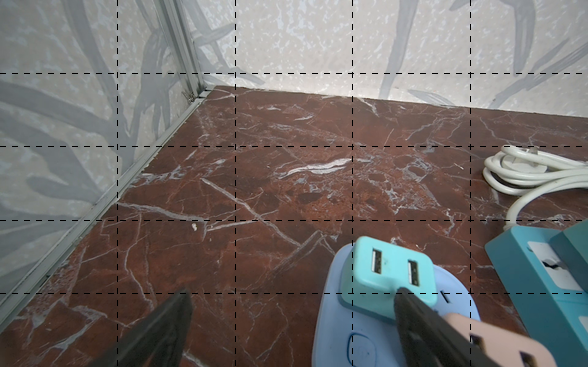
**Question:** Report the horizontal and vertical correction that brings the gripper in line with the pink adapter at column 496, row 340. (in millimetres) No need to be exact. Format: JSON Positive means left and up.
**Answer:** {"left_mm": -85, "up_mm": -6}

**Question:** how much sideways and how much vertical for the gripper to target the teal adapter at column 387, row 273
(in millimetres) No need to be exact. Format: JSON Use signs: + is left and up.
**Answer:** {"left_mm": -48, "up_mm": 2}

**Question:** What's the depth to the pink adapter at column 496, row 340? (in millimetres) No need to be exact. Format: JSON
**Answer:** {"estimate_mm": 86}

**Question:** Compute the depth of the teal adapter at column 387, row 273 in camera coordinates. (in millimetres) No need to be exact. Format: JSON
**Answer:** {"estimate_mm": 104}

